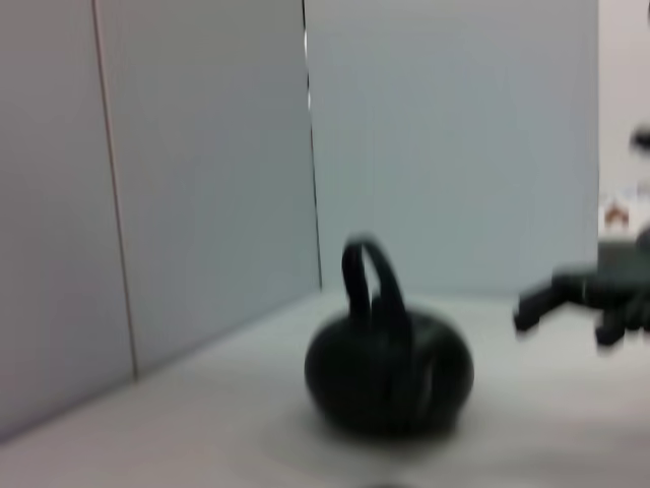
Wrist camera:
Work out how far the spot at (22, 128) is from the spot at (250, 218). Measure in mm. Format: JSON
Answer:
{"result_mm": 334}
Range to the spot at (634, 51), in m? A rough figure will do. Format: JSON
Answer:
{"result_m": 1.94}
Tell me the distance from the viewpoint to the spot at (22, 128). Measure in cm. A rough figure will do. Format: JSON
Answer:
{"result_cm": 51}
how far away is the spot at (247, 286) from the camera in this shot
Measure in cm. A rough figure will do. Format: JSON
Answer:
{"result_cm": 80}
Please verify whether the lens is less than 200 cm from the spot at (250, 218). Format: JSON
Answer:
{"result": true}
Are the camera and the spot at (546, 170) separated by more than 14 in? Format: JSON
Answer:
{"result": true}
